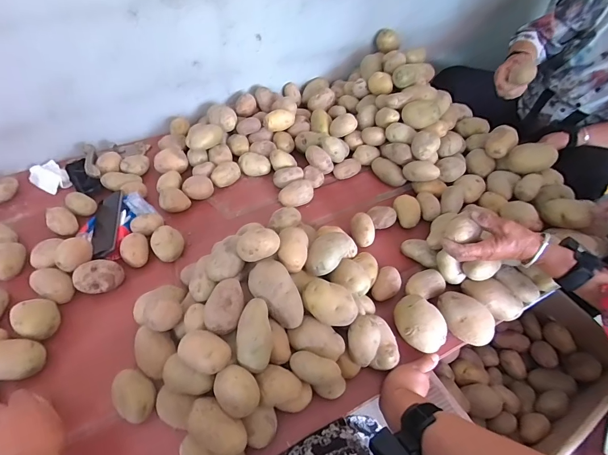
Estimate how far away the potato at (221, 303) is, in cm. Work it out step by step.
Edge pixels: (235, 278), (215, 333)
Physical size ≈ 8.6 cm
Apparent size = sqrt((235 - 215)^2 + (333 - 278)^2) = 59 px
Focal length ≈ 340 px
Depth = focal length * physical size / apparent size = 340 * 8.6 / 59 = 49.6 cm
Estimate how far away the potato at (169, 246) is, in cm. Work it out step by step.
Edge pixels: (167, 225), (167, 262)
Physical size ≈ 7.1 cm
Apparent size = 262 - 225 = 37 px
Depth = focal length * physical size / apparent size = 340 * 7.1 / 37 = 65.2 cm
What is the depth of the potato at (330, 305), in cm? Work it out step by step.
Edge pixels: (303, 303), (356, 303)
Physical size ≈ 7.9 cm
Apparent size = 356 - 303 = 53 px
Depth = focal length * physical size / apparent size = 340 * 7.9 / 53 = 50.7 cm
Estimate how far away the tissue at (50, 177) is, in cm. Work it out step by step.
Edge pixels: (33, 185), (65, 169)
Physical size ≈ 7.8 cm
Apparent size = sqrt((65 - 33)^2 + (185 - 169)^2) = 36 px
Depth = focal length * physical size / apparent size = 340 * 7.8 / 36 = 73.7 cm
